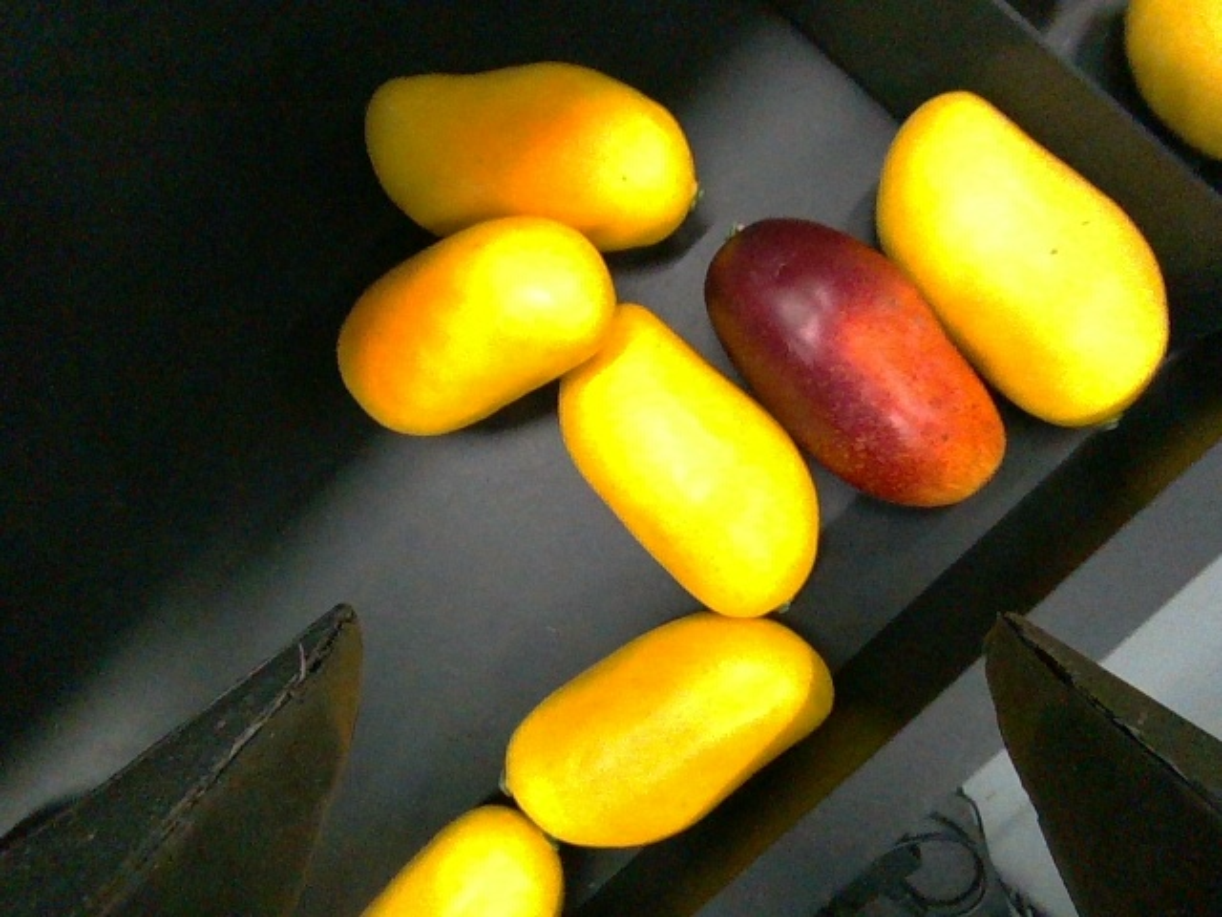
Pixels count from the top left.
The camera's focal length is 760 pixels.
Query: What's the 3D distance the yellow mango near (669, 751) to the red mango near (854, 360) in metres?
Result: 0.136
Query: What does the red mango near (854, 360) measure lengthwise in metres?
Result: 0.111
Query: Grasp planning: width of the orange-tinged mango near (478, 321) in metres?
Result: 0.056
